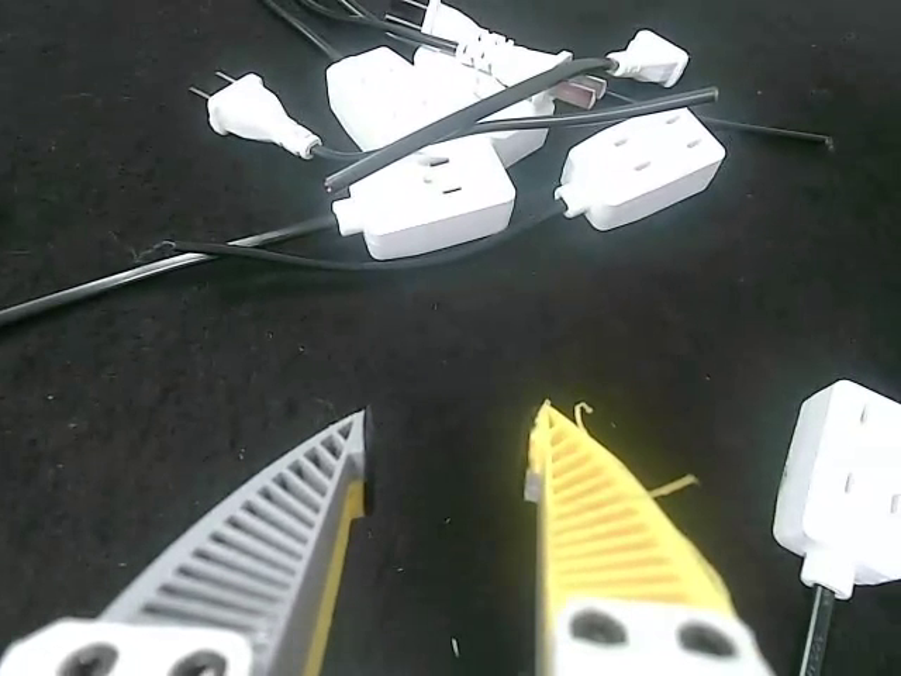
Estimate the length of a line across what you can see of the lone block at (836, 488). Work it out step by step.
True size ≈ 5.7 cm
Opposite edges: (836, 380), (836, 597)
Size in pixels = 597 − 380 = 217 px
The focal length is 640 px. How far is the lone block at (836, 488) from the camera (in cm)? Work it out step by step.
Depth = focal length × true size ÷ size in pixels = 640 × 5.7 ÷ 217 = 16.8 cm
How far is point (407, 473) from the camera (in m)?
0.175
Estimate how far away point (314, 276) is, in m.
0.203
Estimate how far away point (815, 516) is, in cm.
16.4
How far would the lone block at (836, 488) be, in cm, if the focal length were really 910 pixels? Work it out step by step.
Depth = focal length × true size ÷ size in pixels = 910 × 5.7 ÷ 217 = 23.9 cm
